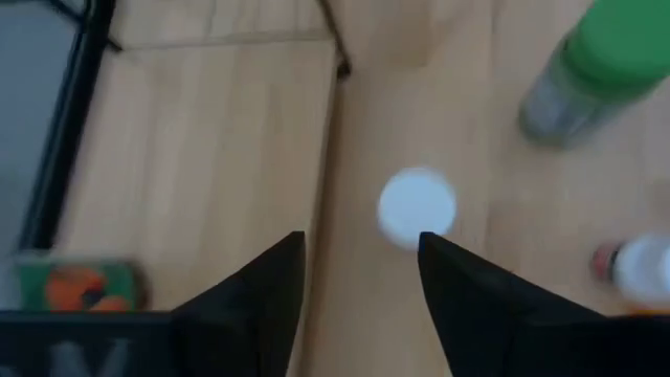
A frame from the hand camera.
does the white cap at column 417, row 200 fall within 20 cm of gripper tips
=> Yep.
